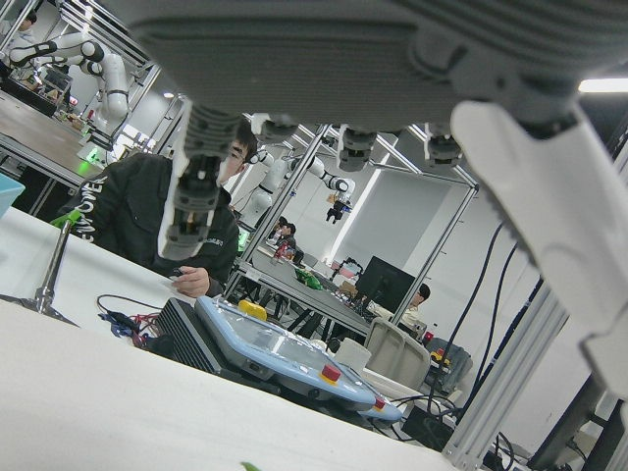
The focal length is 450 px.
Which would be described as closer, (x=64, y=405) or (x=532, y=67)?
(x=532, y=67)

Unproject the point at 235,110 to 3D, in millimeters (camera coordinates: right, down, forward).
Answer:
(-17, -27, 99)

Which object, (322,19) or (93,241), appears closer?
(322,19)

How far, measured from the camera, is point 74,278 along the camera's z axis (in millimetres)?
801

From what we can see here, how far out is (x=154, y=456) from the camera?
322 millimetres

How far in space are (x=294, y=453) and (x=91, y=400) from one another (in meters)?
0.205

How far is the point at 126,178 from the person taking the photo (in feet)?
4.430

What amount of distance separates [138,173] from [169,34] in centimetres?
138.5

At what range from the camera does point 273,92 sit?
0.093 metres

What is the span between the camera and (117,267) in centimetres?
100.1

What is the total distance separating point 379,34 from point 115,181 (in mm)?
1409

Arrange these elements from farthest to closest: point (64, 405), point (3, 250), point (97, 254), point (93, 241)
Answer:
point (93, 241) → point (97, 254) → point (3, 250) → point (64, 405)

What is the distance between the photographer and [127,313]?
2.573 feet

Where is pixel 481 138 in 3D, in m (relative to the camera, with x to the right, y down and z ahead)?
(0.030, -0.017, 0.082)

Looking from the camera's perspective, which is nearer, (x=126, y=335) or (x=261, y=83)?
(x=261, y=83)

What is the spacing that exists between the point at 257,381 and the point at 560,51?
626 mm

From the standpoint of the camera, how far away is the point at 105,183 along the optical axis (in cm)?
134.1

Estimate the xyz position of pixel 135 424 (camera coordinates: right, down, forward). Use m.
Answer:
(-0.137, 0.146, 0.346)

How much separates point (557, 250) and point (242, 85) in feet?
0.221

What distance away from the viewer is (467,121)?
0.083 meters

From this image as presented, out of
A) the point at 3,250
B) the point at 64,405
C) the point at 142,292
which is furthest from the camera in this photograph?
the point at 142,292

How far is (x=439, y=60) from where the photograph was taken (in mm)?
77
